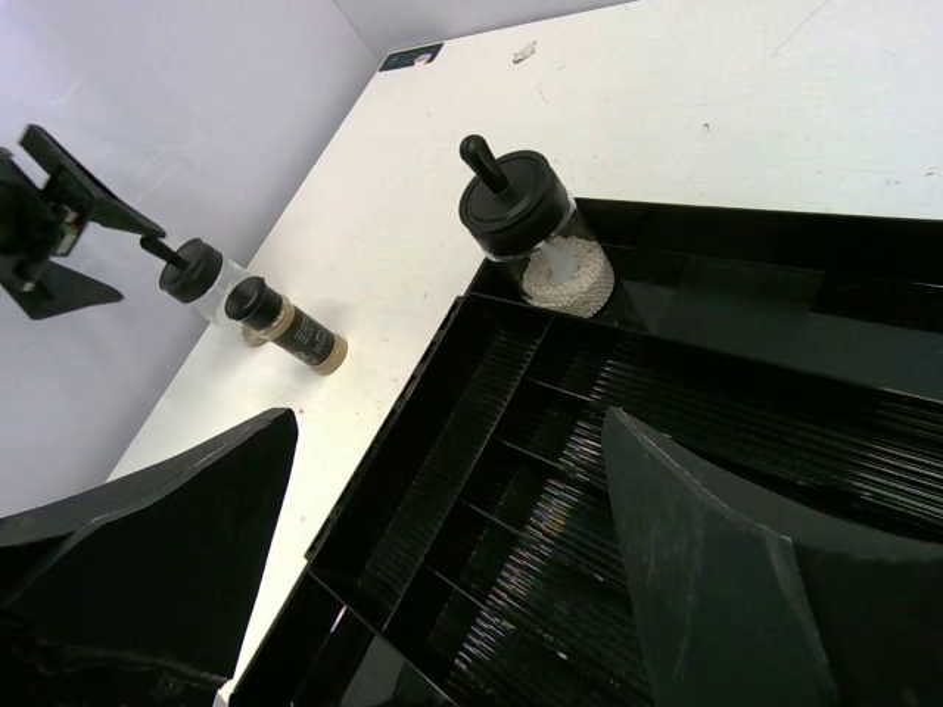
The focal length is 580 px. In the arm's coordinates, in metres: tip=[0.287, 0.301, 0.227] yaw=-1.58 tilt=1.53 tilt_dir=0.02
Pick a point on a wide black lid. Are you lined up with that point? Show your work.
Wide black lid: at (516, 202)
Spot straight below the gripper: (669, 600)
Error right in the picture ≈ -0.016 m
Error up in the picture ≈ 0.190 m
Picture right, in the arm's axes = (cos(yaw), sin(yaw)) = (cos(-1.58), sin(-1.58)) = (-0.009, -1.000)
Picture up, in the arm's axes = (-sin(yaw), cos(yaw)) = (1.000, -0.009)
Move = error right * picture right + error up * picture up = -0.016 * (-0.009, -1.000) + 0.190 * (1.000, -0.009) = (0.190, 0.014) m
Target = tip + move = (0.287, 0.301) + (0.190, 0.014) = (0.477, 0.315) m
Length of the move = sqrt(0.190^2 + 0.014^2) = 0.191 m
Lined up (within 0.02 m)? 0.191 >= 0.02, so no
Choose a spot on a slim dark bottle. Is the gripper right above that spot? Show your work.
Slim dark bottle: at (263, 310)
Spot straight below the gripper: (669, 600)
Error right in the picture ≈ -0.251 m
Error up in the picture ≈ 0.229 m
Picture right, in the arm's axes = (cos(yaw), sin(yaw)) = (cos(-1.58), sin(-1.58)) = (-0.009, -1.000)
Picture up, in the arm's axes = (-sin(yaw), cos(yaw)) = (1.000, -0.009)
Move = error right * picture right + error up * picture up = -0.251 * (-0.009, -1.000) + 0.229 * (1.000, -0.009) = (0.231, 0.249) m
Target = tip + move = (0.287, 0.301) + (0.231, 0.249) = (0.518, 0.550) m
Length of the move = sqrt(0.231^2 + 0.249^2) = 0.340 m
Lined up (within 0.02 m)? 0.340 >= 0.02, so no
